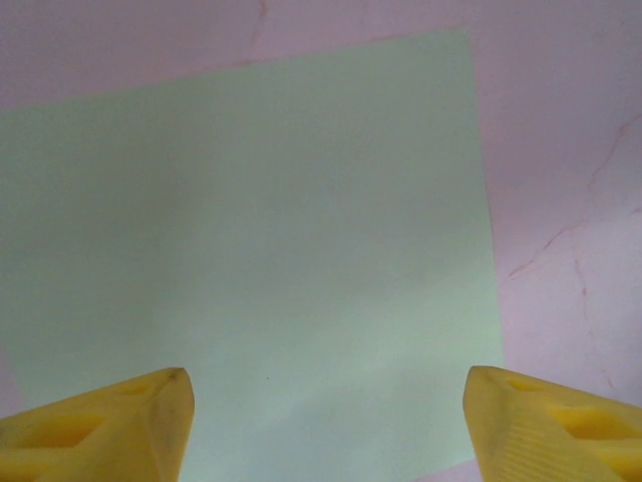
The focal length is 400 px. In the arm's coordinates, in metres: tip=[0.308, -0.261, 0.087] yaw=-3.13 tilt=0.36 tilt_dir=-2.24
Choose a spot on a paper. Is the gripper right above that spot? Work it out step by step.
Paper: at (271, 230)
Where the gripper would land: (287, 298)
Gap right in the picture ≈ -0.005 m
Gap up in the picture ≈ 0.028 m
Picture right, in the arm's axes = (cos(yaw), sin(yaw)) = (cos(-3.13), sin(-3.13)) = (-1.000, -0.012)
Picture up, in the arm's axes = (-sin(yaw), cos(yaw)) = (0.012, -1.000)
Move = gap right × picture right + gap up × picture up = -0.005 × (-1.000, -0.012) + 0.028 × (0.012, -1.000) = (0.005, -0.028) m
New position = tip + move = (0.308, -0.261) + (0.005, -0.028) = (0.313, -0.289) m
Distance to move = √(0.005² + (-0.028)²) = 0.028 m
Lined up (within 0.02 m)? 0.028 ≥ 0.02, so no
